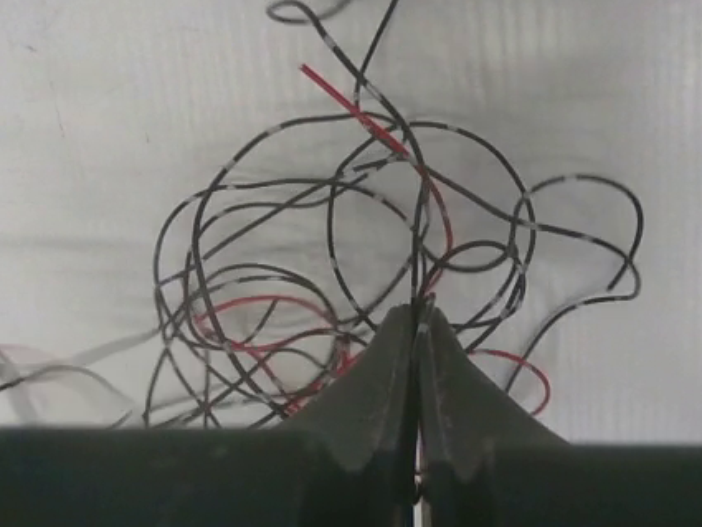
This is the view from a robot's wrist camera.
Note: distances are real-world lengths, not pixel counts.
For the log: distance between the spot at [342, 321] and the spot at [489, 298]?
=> 0.052 m
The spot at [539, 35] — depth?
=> 0.176 m
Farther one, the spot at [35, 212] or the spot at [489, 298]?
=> the spot at [35, 212]
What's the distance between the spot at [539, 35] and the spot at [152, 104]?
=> 0.129 m
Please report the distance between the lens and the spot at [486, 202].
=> 0.196 m
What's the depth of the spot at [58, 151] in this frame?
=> 0.242 m
